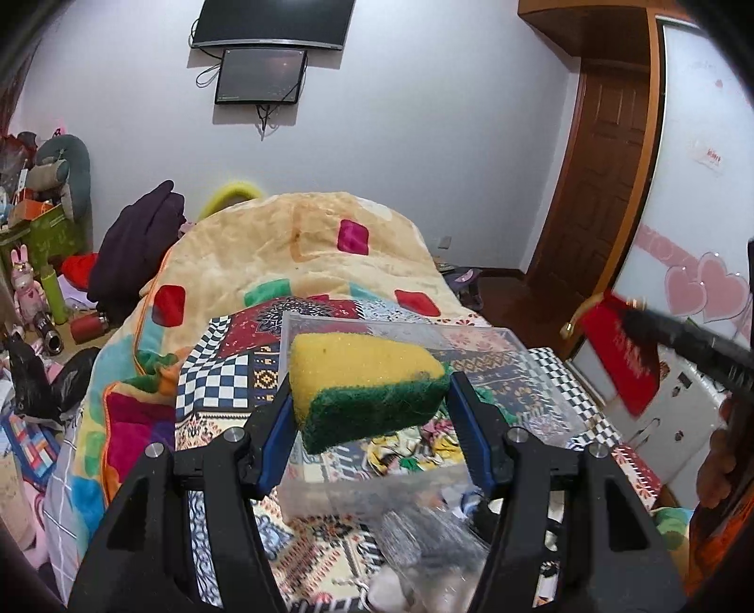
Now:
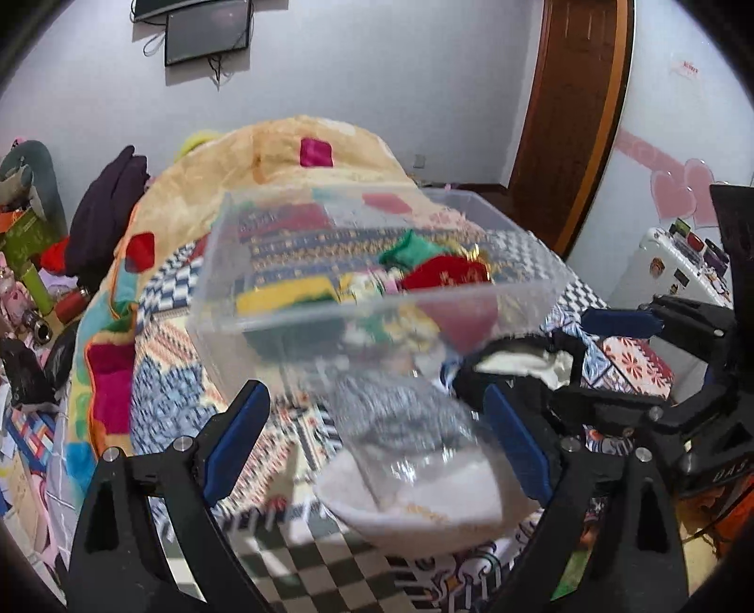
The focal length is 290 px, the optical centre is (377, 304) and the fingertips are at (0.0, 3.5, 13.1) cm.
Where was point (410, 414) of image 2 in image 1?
[447, 552]
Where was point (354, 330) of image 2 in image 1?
[393, 467]
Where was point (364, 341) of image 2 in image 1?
[400, 474]
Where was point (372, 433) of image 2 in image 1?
[418, 564]
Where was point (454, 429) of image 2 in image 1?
[476, 563]
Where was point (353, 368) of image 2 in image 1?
[393, 500]
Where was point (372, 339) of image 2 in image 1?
[407, 472]
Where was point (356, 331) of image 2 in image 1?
[394, 468]
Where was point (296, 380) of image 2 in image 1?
[341, 503]
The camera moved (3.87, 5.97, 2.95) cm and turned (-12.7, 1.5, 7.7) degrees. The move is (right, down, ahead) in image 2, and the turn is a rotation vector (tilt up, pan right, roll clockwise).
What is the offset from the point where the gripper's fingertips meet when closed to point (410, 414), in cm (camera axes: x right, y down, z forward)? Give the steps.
Match in image 1: (447, 552)
Lens distortion: too large to triangulate
Depth ≈ 11.6 cm
Right of the camera ≈ 1.4 cm
Down from the camera ≈ 4.6 cm
From the fingertips = (right, down, depth) − fingertips = (1.4, 4.6, 11.6) − (0.0, 3.5, 13.1) = (1.4, 1.1, -1.5) cm
Between the fingers? yes
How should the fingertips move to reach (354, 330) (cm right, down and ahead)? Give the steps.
Match in image 1: (393, 467)
Lens distortion: too large to triangulate
Depth ≈ 14.4 cm
Right of the camera = (x − centre x) × depth ÷ focal length = (354 − 377) × 14.4 ÷ 290 = -1.1 cm
Down from the camera = (y − centre y) × depth ÷ focal length = (330 − 304) × 14.4 ÷ 290 = 1.3 cm
From the fingertips = (right, down, depth) − fingertips = (-1.1, 1.3, 14.4) − (0.0, 3.5, 13.1) = (-1.1, -2.2, 1.3) cm
Between the fingers? no
